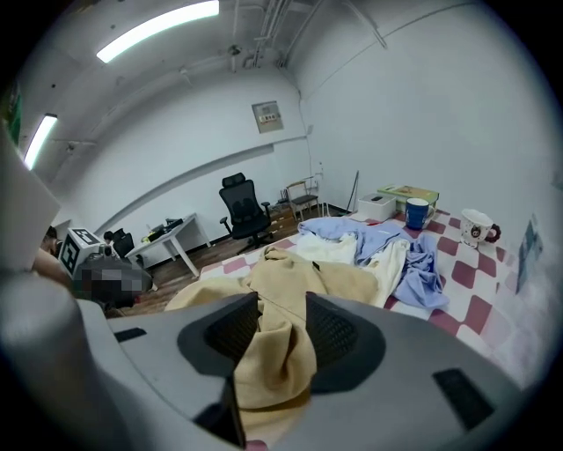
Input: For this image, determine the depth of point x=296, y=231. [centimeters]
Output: 213 centimetres
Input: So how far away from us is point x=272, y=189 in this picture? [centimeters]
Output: 247 centimetres
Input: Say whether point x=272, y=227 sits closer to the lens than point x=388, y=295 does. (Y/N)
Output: N
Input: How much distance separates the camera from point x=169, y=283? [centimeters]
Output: 176 centimetres
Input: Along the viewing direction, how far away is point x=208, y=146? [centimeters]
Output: 183 centimetres
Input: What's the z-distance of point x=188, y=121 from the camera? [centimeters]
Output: 157 centimetres
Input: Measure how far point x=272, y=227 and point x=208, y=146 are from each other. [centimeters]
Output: 176 centimetres
